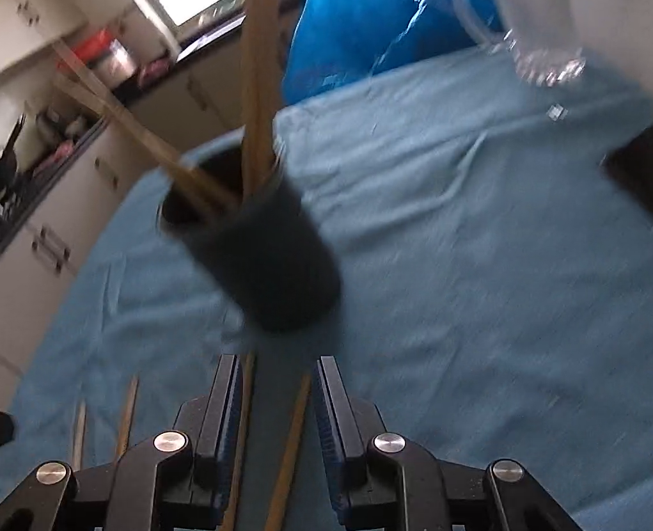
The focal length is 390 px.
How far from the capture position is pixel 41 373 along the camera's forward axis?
0.34 m

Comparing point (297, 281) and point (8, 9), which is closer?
point (297, 281)

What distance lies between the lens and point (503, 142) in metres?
0.28

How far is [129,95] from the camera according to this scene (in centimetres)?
142.4

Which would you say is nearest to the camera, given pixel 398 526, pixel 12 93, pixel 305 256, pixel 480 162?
pixel 398 526

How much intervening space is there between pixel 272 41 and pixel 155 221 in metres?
0.34

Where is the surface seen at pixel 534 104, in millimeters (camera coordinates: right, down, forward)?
(194, -144, 301)

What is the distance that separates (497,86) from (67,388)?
521 mm

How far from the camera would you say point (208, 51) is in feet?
4.16

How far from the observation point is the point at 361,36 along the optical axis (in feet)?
2.17

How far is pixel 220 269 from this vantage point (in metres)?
0.21

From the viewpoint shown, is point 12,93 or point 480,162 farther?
point 12,93

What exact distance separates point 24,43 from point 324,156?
5.798ft

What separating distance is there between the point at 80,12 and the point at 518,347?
94.37 inches

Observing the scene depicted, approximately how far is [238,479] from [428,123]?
1.086 feet

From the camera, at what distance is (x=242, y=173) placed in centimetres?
23.7

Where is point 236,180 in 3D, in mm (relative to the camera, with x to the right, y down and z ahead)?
(-56, -54, 239)

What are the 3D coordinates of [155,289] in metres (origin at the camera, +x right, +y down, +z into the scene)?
(-0.164, 0.023, 0.353)

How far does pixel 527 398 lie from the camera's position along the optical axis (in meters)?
0.16

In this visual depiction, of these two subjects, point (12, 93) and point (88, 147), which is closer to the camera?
point (88, 147)

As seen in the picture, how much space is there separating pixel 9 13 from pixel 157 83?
891 millimetres

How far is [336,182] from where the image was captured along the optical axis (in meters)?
0.34

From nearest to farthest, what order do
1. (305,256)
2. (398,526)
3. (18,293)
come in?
(398,526), (305,256), (18,293)
